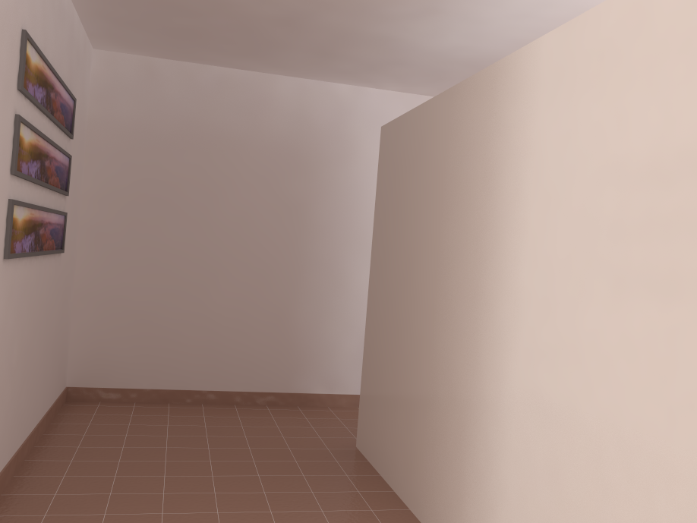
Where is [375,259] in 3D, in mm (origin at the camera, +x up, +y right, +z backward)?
(9, 164, -4095)

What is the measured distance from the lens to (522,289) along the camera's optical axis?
2334 mm

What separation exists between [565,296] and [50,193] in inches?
110

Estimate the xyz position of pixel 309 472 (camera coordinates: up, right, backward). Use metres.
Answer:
(-1.14, -0.21, -3.65)

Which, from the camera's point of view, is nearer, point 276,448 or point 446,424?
point 446,424

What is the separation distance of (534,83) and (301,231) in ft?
9.79

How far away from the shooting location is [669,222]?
1.66m

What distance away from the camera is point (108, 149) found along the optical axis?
15.7 ft

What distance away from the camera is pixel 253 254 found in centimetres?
505

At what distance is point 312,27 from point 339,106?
4.19 feet

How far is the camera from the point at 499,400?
8.02 feet

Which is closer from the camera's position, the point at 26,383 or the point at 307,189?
the point at 26,383

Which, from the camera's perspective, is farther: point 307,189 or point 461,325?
point 307,189

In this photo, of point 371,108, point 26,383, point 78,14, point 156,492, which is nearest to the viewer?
point 156,492

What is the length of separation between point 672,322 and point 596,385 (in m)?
0.35

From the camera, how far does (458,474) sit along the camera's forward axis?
2.73 metres

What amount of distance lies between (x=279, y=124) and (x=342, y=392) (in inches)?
83.1

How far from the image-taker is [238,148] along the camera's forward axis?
5.00 m

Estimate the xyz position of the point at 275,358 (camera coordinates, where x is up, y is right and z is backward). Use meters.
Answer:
(-0.74, -0.56, -5.12)

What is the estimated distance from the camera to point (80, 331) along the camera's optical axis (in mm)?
4773

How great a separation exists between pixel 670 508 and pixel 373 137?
158 inches

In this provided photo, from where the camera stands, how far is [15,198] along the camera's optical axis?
9.44 feet

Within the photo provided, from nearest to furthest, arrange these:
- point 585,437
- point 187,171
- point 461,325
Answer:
point 585,437, point 461,325, point 187,171
